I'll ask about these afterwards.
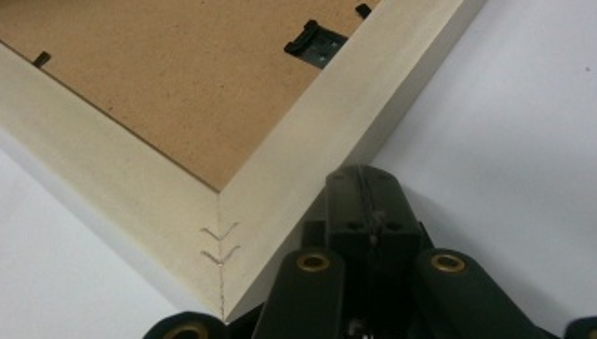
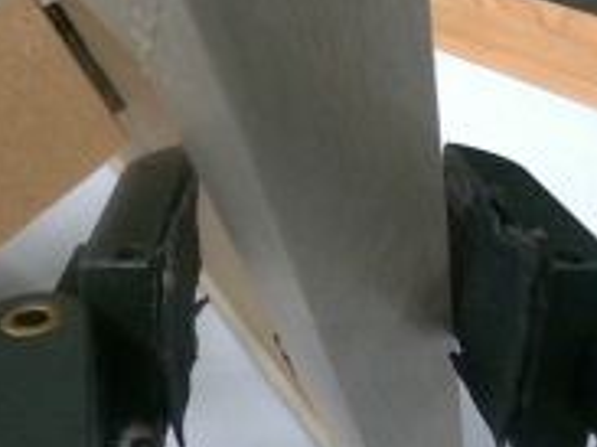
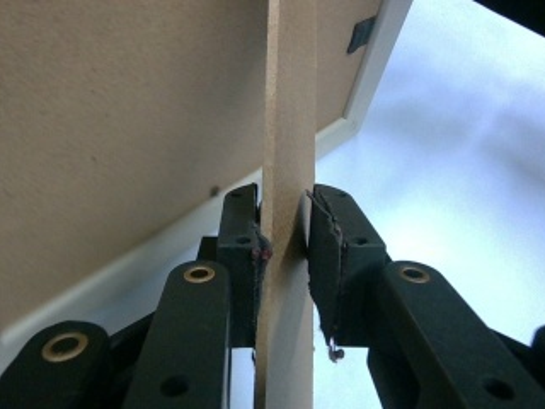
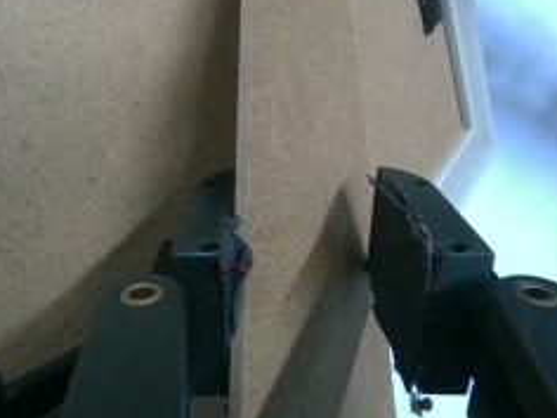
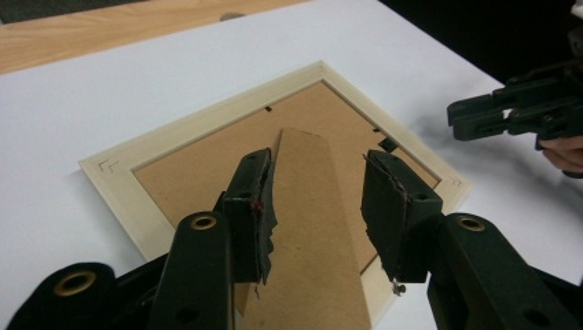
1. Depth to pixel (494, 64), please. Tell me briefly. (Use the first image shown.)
Maybe 12.8cm.
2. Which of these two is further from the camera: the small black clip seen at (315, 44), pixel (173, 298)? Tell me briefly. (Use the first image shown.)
The small black clip seen at (315, 44) is more distant.
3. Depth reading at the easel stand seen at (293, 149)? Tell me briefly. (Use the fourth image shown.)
It's 9.7cm away.
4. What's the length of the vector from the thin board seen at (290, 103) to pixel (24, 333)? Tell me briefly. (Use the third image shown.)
15.4cm
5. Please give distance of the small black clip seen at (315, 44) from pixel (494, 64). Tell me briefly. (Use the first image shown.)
About 6.2cm, straight-line.
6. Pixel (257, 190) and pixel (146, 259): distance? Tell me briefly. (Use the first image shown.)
I'd say 3.3cm.
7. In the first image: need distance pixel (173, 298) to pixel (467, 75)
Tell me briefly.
Somewhere around 11.0cm.
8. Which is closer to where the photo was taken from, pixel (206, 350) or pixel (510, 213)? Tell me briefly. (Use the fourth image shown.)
Pixel (206, 350), it seems.
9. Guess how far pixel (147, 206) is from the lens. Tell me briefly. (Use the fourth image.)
It's about 12.2cm away.
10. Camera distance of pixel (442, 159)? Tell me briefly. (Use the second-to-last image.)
The depth is 24.4cm.
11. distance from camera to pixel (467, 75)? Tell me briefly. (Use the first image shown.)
The depth is 12.9cm.
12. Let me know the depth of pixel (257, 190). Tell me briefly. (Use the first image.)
About 10.5cm.
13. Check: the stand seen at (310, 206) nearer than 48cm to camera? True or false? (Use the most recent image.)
True.
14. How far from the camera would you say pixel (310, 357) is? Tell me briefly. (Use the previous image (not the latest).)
That's 8.8cm.
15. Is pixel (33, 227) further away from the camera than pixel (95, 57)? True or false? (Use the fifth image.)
False.
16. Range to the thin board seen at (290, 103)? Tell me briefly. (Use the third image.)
Close to 9.3cm.
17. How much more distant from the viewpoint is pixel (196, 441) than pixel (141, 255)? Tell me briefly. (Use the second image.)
About 15.6cm.
